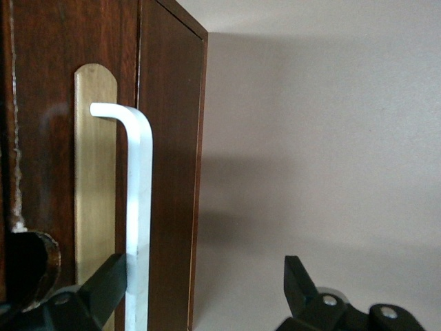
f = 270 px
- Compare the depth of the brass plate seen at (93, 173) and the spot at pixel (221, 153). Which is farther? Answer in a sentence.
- Comparing how far the brass plate seen at (93, 173) and the spot at pixel (221, 153) are from the camera, the farther is the spot at pixel (221, 153).
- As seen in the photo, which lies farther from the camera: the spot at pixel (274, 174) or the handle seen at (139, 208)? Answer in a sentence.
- Between the spot at pixel (274, 174) and the handle seen at (139, 208), the one lying at greater depth is the spot at pixel (274, 174).
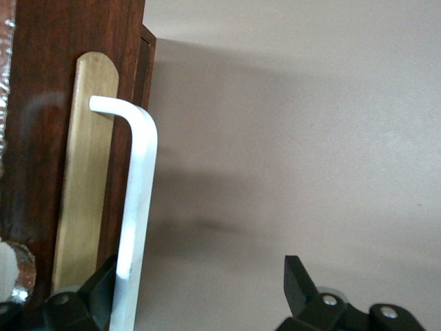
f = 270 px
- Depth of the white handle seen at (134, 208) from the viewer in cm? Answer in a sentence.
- The camera sees the white handle seen at (134, 208) at a depth of 12.6 cm.
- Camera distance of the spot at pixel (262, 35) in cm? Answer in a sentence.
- The spot at pixel (262, 35) appears at a camera distance of 25.7 cm.
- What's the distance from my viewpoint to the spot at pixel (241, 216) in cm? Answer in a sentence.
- The camera sees the spot at pixel (241, 216) at a depth of 26.6 cm.
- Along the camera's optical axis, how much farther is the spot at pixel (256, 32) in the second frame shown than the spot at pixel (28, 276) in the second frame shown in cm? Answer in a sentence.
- Compared with the spot at pixel (28, 276) in the second frame shown, the spot at pixel (256, 32) in the second frame shown is farther from the lens by 14.7 cm.
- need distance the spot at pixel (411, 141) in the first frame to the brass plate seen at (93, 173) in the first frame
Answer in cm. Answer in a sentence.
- The distance of the spot at pixel (411, 141) in the first frame from the brass plate seen at (93, 173) in the first frame is about 24.6 cm.
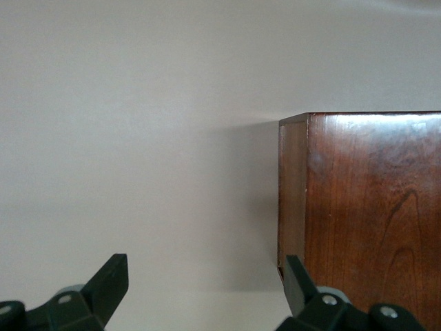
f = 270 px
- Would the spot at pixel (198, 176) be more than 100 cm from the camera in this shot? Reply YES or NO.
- NO
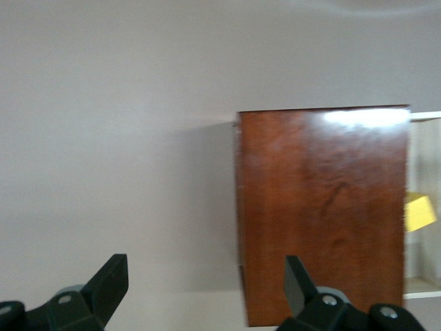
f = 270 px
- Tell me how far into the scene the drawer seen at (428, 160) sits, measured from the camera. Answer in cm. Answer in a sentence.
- The drawer seen at (428, 160) lies at roughly 61.6 cm from the camera.
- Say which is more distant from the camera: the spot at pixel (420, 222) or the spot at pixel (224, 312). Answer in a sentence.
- Of the spot at pixel (420, 222) and the spot at pixel (224, 312), the one farther from the camera is the spot at pixel (224, 312).
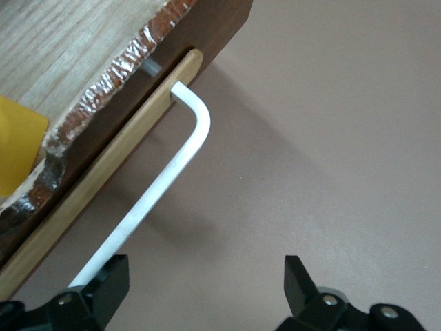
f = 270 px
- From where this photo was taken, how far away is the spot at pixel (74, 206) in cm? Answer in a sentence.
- By my estimate, the spot at pixel (74, 206) is 12.8 cm from the camera.
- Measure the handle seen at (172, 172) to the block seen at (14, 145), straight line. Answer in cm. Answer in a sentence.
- The straight-line distance between the handle seen at (172, 172) and the block seen at (14, 145) is 14.2 cm.
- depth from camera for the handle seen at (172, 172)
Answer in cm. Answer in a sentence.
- The z-distance from the camera to the handle seen at (172, 172) is 12.9 cm.
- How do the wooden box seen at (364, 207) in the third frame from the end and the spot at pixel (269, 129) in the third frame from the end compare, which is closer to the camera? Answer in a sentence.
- Between the wooden box seen at (364, 207) in the third frame from the end and the spot at pixel (269, 129) in the third frame from the end, the one that comes first in depth is the wooden box seen at (364, 207) in the third frame from the end.
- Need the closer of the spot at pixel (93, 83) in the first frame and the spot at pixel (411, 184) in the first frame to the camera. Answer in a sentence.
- Out of the spot at pixel (93, 83) in the first frame and the spot at pixel (411, 184) in the first frame, closest to the camera is the spot at pixel (93, 83) in the first frame.
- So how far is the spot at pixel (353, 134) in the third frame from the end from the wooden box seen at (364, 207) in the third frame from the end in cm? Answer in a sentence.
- The real-world distance between the spot at pixel (353, 134) in the third frame from the end and the wooden box seen at (364, 207) in the third frame from the end is approximately 11.1 cm.
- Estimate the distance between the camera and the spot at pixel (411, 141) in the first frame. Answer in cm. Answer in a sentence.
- The camera sees the spot at pixel (411, 141) in the first frame at a depth of 22.5 cm.
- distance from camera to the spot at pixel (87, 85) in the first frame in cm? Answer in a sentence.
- The range from the camera to the spot at pixel (87, 85) in the first frame is 13.9 cm.
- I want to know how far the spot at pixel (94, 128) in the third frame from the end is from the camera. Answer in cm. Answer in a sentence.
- The spot at pixel (94, 128) in the third frame from the end lies at roughly 60.1 cm from the camera.
